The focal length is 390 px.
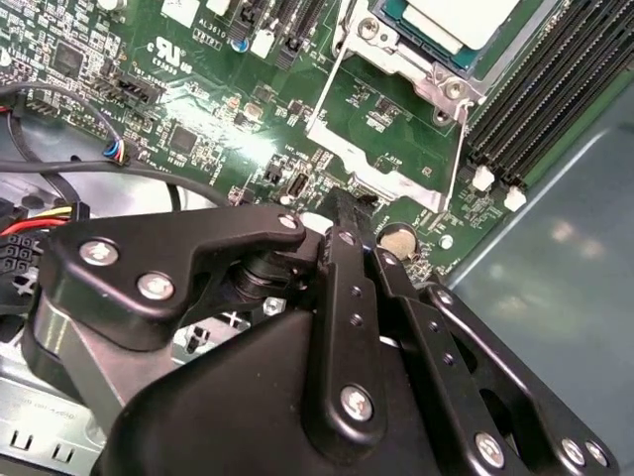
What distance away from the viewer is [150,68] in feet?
0.575

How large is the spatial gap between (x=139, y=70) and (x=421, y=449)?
184mm

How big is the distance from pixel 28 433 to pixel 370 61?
22.5 cm

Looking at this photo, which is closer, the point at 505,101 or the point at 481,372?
the point at 481,372

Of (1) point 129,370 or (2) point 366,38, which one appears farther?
(2) point 366,38

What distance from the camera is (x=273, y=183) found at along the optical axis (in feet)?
0.663

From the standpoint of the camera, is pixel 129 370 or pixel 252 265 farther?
pixel 252 265

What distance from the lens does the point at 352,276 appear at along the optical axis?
10.0cm

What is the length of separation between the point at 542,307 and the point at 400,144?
98mm

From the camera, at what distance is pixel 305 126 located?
187 mm

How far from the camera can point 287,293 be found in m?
0.113

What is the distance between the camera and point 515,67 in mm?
172

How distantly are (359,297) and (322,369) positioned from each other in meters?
0.028

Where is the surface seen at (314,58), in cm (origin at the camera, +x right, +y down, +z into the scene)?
(0.0, -7.8, 17.2)

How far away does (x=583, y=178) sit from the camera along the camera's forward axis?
17.7 cm

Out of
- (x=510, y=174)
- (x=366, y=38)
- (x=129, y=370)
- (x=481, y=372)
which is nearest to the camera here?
(x=129, y=370)

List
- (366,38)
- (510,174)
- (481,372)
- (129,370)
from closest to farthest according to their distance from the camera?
1. (129,370)
2. (481,372)
3. (366,38)
4. (510,174)

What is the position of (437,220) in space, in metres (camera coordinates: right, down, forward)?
(0.066, -0.008, 0.212)

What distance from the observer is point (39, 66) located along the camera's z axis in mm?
176

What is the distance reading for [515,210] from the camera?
0.205 m

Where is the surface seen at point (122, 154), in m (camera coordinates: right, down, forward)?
(-0.087, -0.037, 0.176)

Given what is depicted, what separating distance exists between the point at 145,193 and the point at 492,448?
208 millimetres

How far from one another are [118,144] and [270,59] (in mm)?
78
